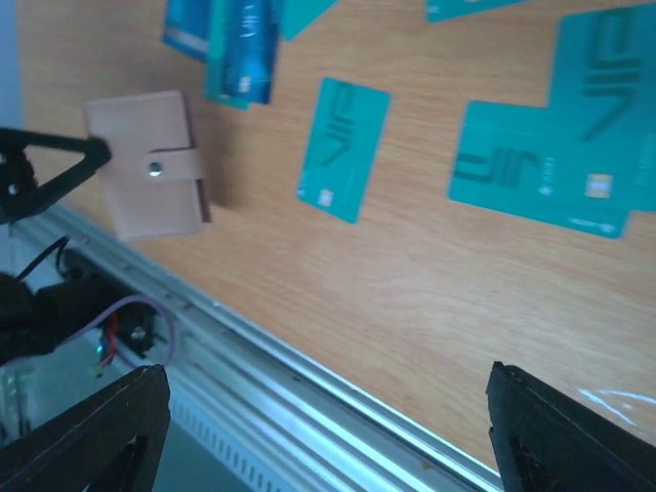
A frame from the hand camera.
1. What depth would a depth sensor at the camera report for the large teal card marked VIP at 350,117 in centimeters? Tell me briefly.
About 25.7 centimeters.
2. Where does the blue VIP card at 253,26 sit relative to the end effector, in its frame, along all three axes in centimeters? Use a full sentence.
Shift 5.5 centimeters to the left, 8.7 centimeters up and 25.7 centimeters forward.
3. If the end effector should aim straight at the large teal card marked VIP at 350,117, what in-plane move is needed in centimeters? Use a full sentence.
The offset is 1.3 centimeters to the right and 3.2 centimeters up.
4. Is the tan card holder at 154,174 on the left or right of the gripper as seen in the photo? Tell me briefly.
I'm going with left.
5. Would a 9 centimeters advance of the TCP along its approach vector fall short of the tan card holder? Answer yes or no.
Yes.
